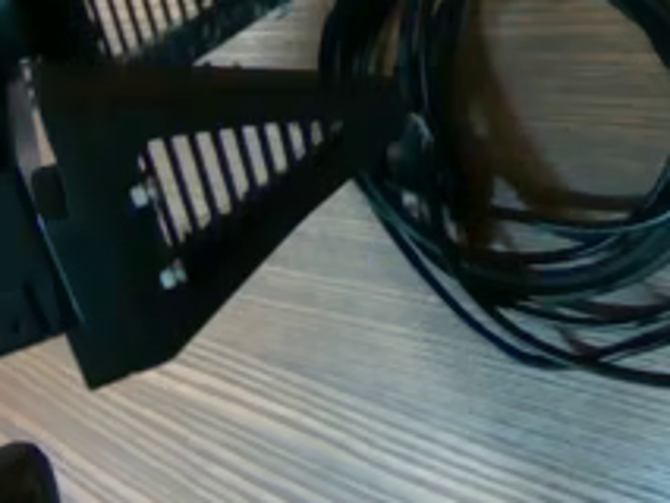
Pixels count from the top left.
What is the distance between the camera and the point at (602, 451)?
27.9 centimetres

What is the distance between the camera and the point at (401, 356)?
33.3 centimetres

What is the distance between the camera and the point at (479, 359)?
30.6 centimetres

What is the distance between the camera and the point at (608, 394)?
27.2 centimetres

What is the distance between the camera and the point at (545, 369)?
27.9 centimetres

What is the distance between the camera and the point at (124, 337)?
22.4 centimetres

